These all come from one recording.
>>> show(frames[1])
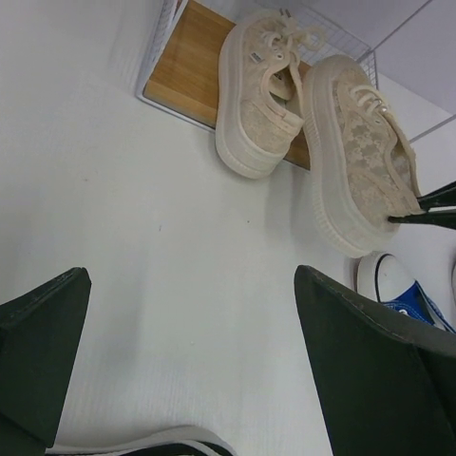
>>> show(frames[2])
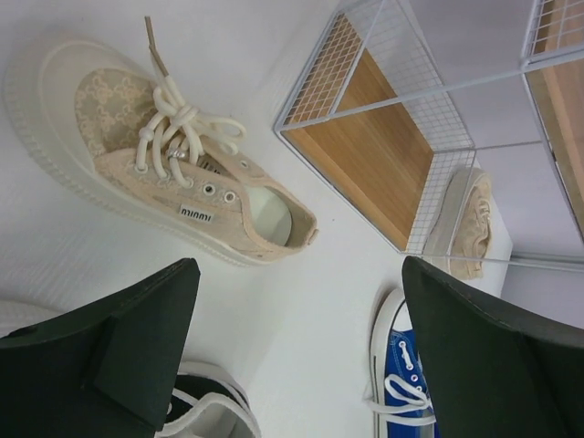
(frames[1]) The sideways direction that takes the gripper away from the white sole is left.
